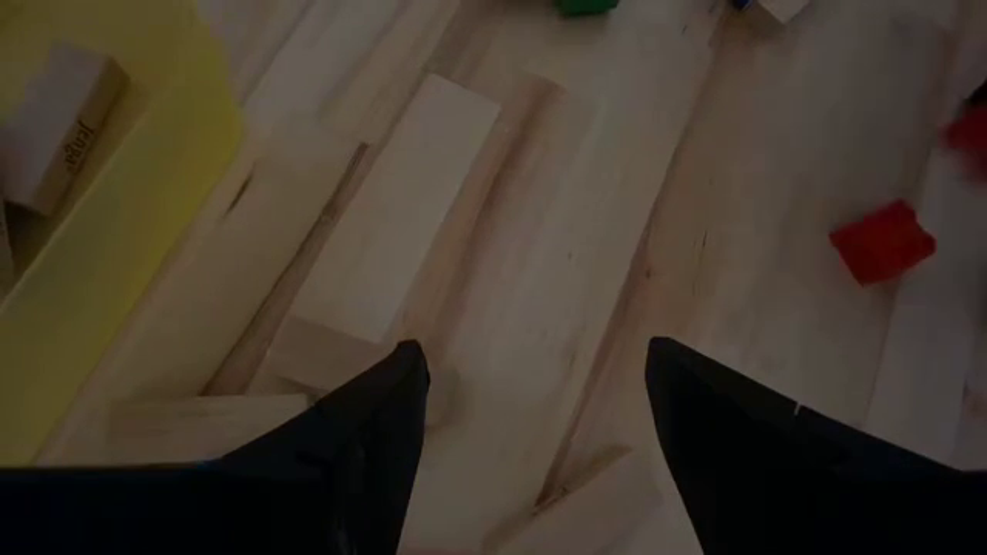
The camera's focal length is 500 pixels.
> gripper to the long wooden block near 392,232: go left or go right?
Left.
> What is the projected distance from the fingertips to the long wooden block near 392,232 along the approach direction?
13.5 cm.
